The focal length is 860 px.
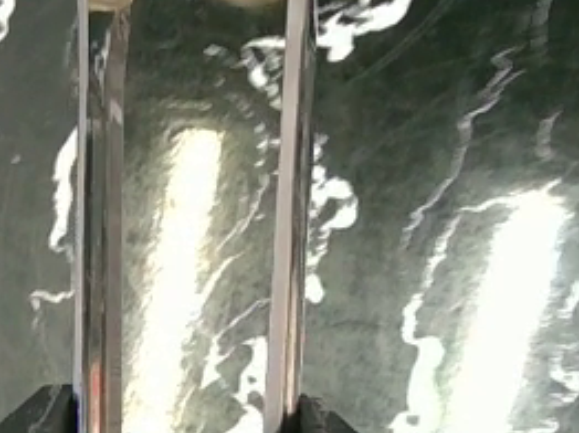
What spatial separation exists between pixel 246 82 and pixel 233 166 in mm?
29

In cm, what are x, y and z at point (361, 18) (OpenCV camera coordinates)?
(2.3, -6.4, 29.5)

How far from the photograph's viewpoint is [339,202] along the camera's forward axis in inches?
12.02

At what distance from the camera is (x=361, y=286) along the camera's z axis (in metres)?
0.310

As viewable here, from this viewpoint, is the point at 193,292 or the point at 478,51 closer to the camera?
the point at 478,51

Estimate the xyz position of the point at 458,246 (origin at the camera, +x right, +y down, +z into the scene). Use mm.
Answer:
(58, 11, 305)

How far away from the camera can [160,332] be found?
0.318m

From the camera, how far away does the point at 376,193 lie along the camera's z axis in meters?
0.304

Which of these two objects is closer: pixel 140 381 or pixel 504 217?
pixel 504 217

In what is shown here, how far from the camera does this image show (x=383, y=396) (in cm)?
31.6

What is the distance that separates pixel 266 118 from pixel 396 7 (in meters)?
0.055

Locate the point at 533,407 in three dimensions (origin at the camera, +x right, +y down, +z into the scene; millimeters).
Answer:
(87, 69, 312)

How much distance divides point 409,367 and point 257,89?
0.113 metres

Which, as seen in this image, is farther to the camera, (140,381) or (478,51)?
(140,381)

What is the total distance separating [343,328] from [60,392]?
0.616ft

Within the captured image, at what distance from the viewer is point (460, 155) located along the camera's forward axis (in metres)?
0.300

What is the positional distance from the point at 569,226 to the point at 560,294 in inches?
0.94

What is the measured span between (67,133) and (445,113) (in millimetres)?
132

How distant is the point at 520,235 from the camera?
30.2cm

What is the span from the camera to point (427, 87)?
297 millimetres

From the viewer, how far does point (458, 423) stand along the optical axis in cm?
31.5
